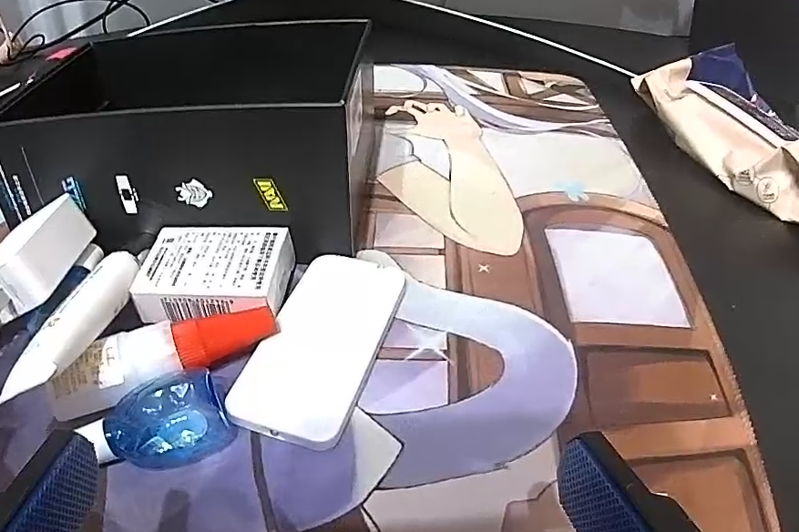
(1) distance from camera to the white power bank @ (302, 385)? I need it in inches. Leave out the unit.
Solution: 7.1
